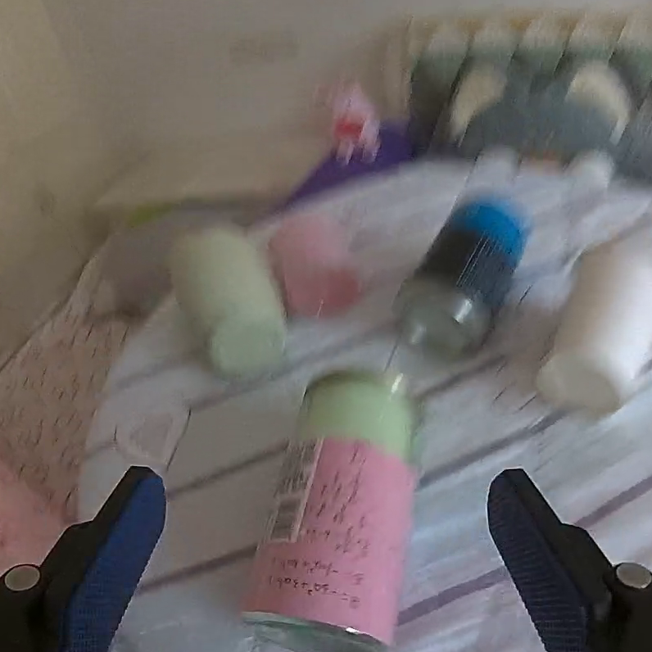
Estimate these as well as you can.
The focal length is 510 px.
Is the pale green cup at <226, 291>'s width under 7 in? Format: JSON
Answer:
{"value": true}
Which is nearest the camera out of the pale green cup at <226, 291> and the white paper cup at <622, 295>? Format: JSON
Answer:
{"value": "white paper cup"}
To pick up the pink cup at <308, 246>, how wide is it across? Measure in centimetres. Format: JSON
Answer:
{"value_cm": 5.8}
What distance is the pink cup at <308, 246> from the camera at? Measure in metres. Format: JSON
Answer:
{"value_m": 0.382}
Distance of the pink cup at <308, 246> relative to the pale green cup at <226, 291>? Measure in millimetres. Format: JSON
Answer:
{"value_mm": 74}
